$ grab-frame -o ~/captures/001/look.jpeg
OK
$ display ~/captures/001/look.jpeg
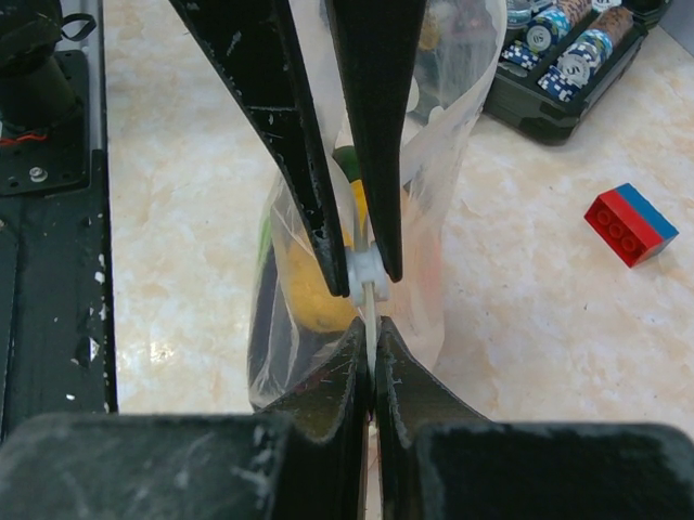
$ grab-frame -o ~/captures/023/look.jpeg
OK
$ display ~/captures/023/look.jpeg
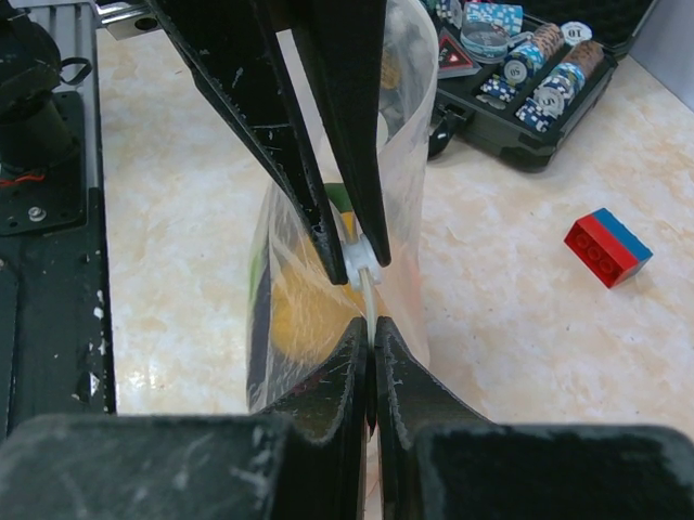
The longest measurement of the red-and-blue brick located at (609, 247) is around 7.0 centimetres.
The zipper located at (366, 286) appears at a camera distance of 13.2 centimetres.
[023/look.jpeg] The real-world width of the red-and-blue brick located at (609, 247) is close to 4.8 centimetres.
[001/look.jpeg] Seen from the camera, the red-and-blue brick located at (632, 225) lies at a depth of 39.8 centimetres.
